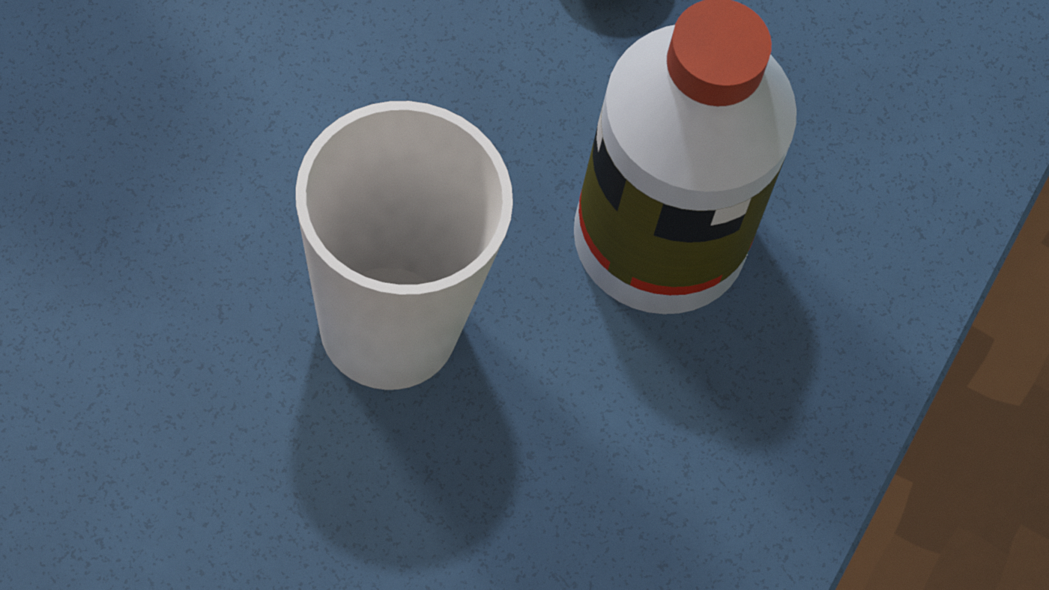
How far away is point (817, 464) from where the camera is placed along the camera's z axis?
0.90 meters

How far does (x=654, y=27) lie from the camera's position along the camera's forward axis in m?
0.97

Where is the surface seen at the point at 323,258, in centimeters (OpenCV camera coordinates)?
(-6.0, -1.1, 81.2)

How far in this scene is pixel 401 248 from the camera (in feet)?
2.97

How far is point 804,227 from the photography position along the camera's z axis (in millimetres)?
941

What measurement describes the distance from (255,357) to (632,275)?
12.7 cm

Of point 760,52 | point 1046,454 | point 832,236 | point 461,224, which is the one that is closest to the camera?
point 760,52

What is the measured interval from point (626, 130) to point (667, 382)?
10.7 centimetres

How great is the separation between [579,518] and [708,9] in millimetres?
176

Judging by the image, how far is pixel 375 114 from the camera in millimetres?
836

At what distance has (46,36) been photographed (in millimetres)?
944

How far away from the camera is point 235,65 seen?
37.26 inches

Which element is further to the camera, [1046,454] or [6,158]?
[1046,454]

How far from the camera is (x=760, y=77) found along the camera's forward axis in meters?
0.82

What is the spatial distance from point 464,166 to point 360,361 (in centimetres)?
7.6

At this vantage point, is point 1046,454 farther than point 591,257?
Yes

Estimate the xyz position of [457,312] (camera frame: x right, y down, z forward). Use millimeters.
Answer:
(-21, 5, 846)
